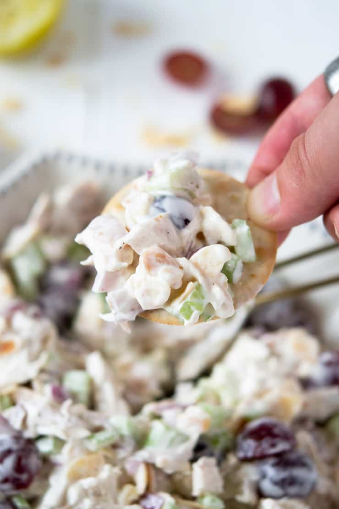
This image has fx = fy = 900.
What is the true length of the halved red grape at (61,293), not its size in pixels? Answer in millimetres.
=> 26 mm
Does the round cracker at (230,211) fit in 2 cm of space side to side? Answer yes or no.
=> no
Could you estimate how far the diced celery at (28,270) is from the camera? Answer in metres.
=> 0.336 m
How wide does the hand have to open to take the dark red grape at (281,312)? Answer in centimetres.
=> 1.8 cm
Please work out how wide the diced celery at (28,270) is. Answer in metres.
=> 0.012 m
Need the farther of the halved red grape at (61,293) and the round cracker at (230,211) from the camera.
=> the halved red grape
